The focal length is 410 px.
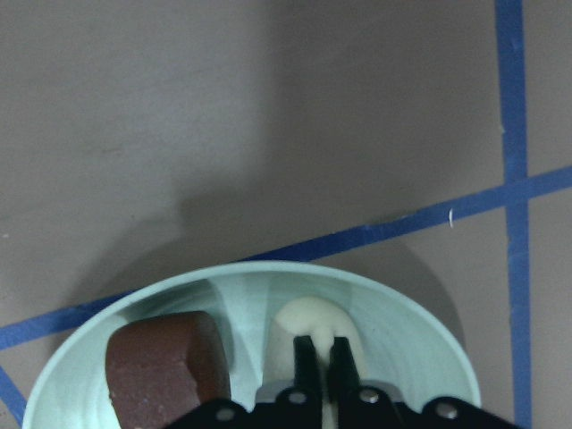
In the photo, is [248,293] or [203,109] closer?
[203,109]

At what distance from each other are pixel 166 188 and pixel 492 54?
0.426ft

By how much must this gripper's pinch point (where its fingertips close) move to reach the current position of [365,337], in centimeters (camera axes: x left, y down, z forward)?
(-2.2, -0.3, 2.6)

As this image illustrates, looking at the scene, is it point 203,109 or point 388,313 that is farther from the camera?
point 388,313

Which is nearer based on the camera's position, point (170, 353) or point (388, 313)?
point (170, 353)

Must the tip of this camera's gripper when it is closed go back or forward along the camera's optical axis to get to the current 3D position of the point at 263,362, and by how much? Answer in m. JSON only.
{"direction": "forward", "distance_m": 0.028}

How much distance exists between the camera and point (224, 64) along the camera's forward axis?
143 mm

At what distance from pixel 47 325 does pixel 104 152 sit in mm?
83

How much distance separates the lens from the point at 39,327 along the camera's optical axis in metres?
0.176

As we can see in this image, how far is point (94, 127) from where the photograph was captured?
0.147m

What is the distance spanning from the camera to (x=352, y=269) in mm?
179

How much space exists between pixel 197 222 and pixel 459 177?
0.107m

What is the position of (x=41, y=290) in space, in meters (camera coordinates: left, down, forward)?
(0.102, 0.031, 0.169)

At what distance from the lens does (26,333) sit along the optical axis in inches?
6.95

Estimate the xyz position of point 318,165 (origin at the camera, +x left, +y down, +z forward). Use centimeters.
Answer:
(-1.1, -1.9, 16.0)

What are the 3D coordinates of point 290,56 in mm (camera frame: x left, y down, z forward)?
(0, -55, 144)

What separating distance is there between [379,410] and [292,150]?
0.093 m

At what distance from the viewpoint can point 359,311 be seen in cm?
17.6

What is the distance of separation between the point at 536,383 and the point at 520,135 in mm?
138

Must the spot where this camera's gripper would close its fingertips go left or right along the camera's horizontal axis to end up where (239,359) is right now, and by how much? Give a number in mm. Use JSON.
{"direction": "left", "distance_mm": 35}

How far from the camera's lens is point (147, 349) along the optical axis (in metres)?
0.141

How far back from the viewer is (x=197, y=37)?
0.139 metres

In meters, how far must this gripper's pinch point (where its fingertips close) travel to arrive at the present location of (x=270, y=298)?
0.032

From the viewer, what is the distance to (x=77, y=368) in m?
0.166

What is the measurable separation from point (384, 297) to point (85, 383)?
131 millimetres
